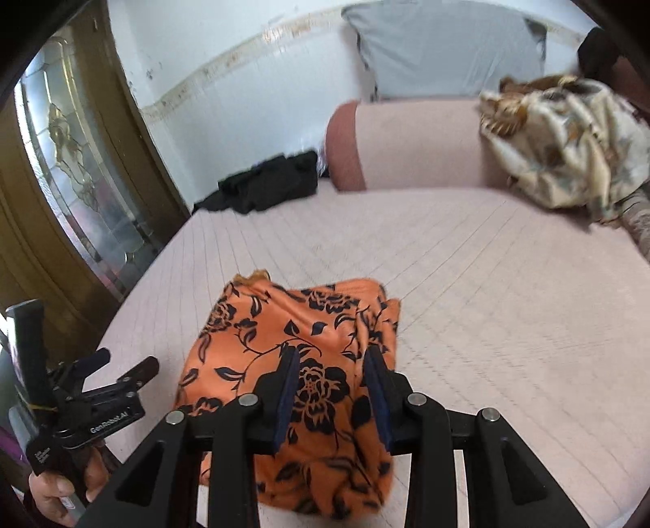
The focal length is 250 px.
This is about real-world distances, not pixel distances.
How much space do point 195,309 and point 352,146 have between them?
48.3 centimetres

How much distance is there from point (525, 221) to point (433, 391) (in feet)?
1.379

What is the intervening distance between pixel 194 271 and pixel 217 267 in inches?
2.81

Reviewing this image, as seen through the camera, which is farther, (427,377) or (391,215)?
(391,215)

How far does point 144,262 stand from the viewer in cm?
85.3

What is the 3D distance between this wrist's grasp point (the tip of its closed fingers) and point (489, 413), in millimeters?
85

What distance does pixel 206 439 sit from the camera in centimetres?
6.0

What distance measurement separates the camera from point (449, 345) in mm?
270

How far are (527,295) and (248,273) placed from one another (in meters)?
0.480

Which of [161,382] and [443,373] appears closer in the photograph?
[443,373]

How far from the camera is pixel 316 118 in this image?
0.698 metres

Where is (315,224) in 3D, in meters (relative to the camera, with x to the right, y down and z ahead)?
(-0.030, -0.128, 0.527)

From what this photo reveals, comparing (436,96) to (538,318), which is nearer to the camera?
(538,318)

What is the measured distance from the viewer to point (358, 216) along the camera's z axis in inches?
20.50

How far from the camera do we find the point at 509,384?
21.3 centimetres

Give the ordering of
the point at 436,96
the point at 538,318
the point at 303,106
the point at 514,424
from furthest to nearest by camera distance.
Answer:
1. the point at 303,106
2. the point at 436,96
3. the point at 538,318
4. the point at 514,424

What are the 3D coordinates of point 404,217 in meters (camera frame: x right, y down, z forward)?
(0.154, -0.136, 0.486)

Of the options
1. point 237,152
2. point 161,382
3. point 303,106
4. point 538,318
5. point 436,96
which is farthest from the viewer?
point 237,152

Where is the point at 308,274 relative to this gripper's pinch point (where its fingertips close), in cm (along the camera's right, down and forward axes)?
(-3.6, -5.3, 29.2)

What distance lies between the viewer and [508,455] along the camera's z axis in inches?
1.85

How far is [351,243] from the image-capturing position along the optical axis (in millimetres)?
458

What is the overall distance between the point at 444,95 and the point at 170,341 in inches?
32.15

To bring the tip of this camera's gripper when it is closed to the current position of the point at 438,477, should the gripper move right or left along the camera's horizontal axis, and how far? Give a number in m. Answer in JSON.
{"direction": "right", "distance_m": 0.026}

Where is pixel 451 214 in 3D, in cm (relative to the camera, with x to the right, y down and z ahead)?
(25.4, -14.5, 46.3)

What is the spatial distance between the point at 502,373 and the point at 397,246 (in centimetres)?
27.5

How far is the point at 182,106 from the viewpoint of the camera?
70.8 centimetres

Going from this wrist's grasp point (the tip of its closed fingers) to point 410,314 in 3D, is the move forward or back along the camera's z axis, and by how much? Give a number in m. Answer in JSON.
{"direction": "forward", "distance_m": 0.189}
